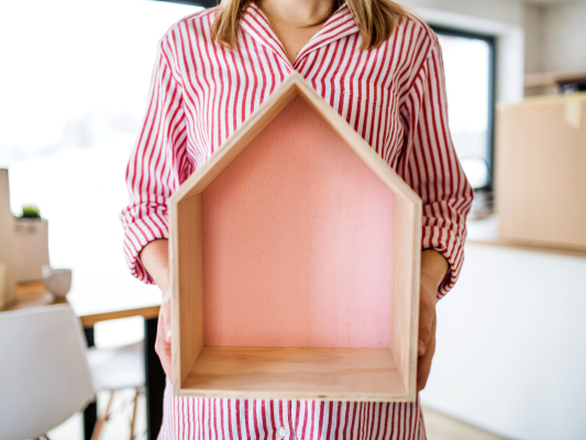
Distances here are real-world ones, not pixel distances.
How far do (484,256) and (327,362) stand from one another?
1.67m

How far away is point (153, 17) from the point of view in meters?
2.52

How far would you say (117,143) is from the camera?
2546 mm

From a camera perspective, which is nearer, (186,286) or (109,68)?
(186,286)

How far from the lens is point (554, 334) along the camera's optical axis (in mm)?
1837

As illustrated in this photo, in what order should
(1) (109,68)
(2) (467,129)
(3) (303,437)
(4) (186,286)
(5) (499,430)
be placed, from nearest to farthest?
1. (4) (186,286)
2. (3) (303,437)
3. (5) (499,430)
4. (1) (109,68)
5. (2) (467,129)

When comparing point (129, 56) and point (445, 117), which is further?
point (129, 56)

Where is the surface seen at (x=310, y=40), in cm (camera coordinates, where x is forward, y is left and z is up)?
(64, -2, 24)

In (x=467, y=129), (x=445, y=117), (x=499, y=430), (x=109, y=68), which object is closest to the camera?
(x=445, y=117)

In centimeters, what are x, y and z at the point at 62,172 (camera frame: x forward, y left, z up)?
(240, 118, 24)

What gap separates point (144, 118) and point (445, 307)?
5.99 ft

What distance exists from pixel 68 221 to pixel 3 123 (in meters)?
0.58

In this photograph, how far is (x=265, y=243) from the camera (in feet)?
1.97

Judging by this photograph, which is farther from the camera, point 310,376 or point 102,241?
point 102,241

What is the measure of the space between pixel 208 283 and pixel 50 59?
215 cm

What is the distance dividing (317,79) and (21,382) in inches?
45.2

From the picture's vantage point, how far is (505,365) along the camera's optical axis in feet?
6.53

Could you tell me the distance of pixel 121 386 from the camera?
5.45 feet

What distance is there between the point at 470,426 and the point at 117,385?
1.54 meters

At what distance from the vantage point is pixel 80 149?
7.95ft

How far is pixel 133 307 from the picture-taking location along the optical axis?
1.52 meters

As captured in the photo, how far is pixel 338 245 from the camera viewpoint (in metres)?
0.60

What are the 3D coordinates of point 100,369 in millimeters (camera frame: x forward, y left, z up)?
(1726, 703, -544)
